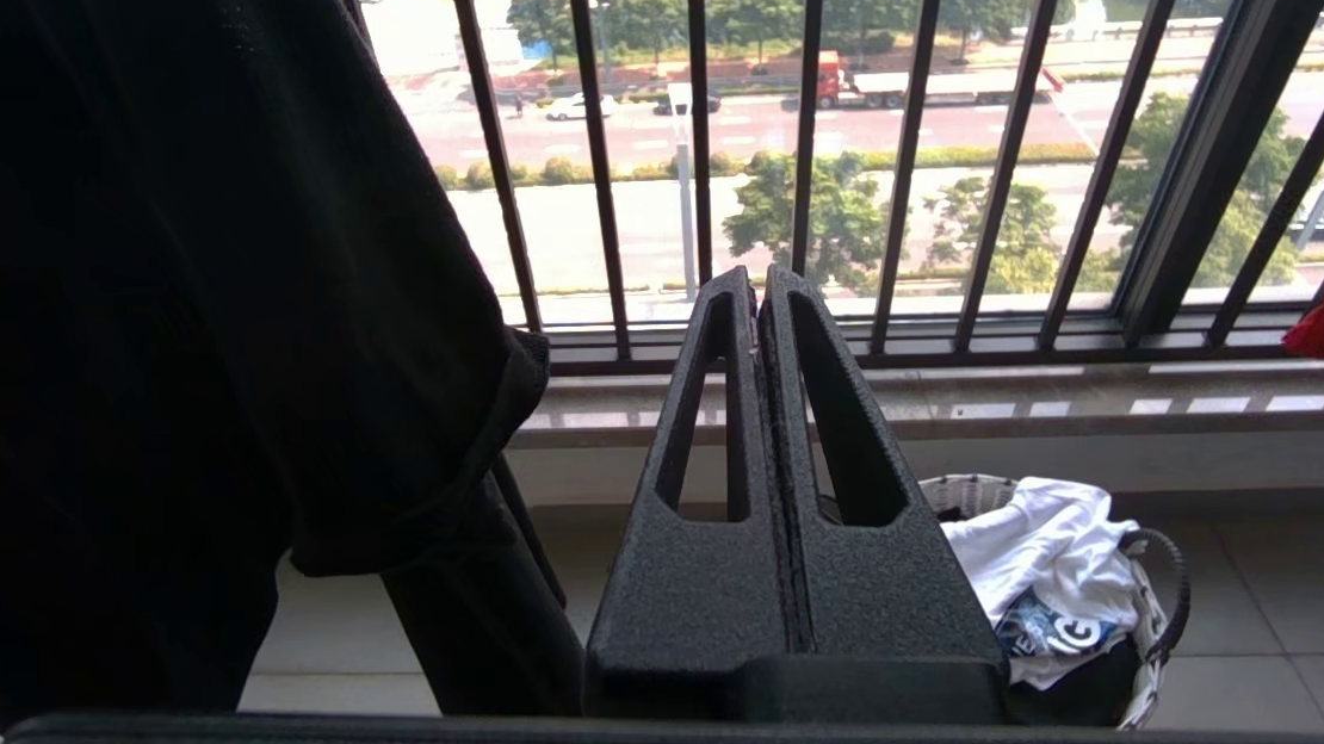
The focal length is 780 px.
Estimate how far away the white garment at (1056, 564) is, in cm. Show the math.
True size ≈ 21.3 cm
Edges: (1019, 482), (1097, 654)
Size in pixels = √((1097 − 1019)² + (654 − 482)²) = 189 px
Depth = focal length × true size ÷ size in pixels = 780 × 21.3 ÷ 189 = 87.9 cm
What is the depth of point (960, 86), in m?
0.97
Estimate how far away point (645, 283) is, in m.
1.20
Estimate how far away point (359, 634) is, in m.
1.28
